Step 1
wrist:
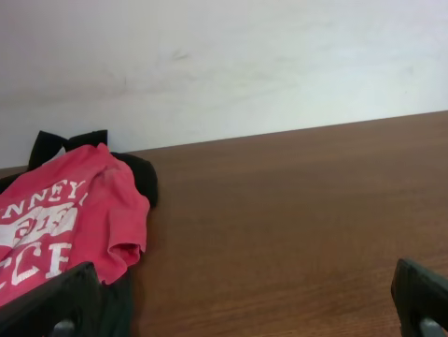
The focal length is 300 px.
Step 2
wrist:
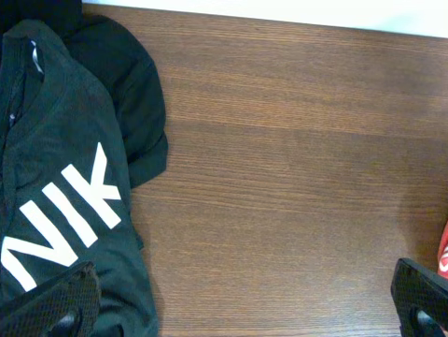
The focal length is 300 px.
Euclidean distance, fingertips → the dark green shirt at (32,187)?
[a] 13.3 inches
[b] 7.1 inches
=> [a] 13.3 inches
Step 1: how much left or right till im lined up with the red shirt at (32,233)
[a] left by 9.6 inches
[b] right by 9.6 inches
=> [a] left by 9.6 inches
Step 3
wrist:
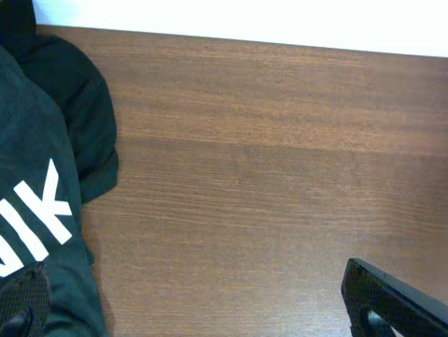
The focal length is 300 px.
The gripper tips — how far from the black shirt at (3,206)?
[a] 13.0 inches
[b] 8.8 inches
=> [a] 13.0 inches
